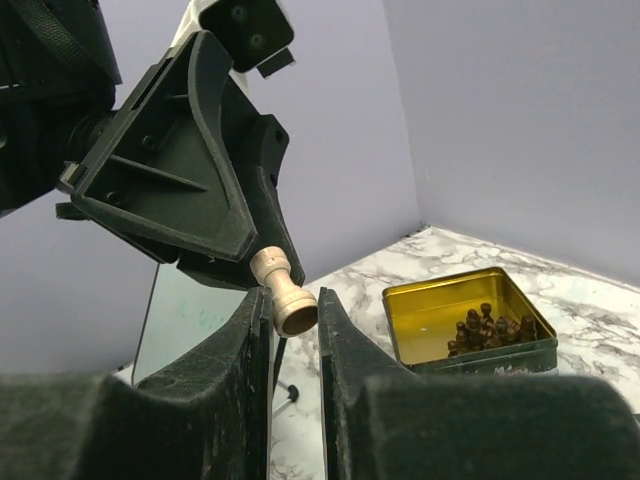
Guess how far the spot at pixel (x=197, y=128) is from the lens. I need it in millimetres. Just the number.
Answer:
189
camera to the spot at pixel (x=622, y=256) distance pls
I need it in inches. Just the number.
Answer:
23.4
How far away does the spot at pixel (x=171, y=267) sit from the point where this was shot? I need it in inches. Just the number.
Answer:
22.6
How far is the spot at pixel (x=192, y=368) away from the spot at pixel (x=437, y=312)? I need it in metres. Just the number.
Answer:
0.578
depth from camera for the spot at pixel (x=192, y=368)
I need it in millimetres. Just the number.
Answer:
80
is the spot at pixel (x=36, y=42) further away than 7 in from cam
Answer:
Yes.
